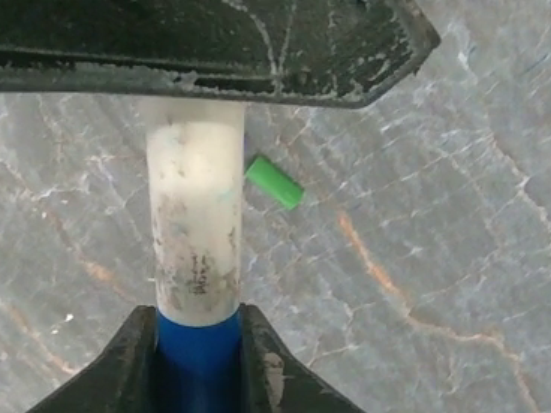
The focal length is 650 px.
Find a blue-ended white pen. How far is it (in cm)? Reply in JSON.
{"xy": [193, 127], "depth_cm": 9.0}
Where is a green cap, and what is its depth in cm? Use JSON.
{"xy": [264, 174], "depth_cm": 32.3}
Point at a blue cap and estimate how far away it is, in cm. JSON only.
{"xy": [198, 352], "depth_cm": 11.4}
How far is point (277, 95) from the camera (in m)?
0.08
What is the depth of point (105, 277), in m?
0.42
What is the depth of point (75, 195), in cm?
39.0
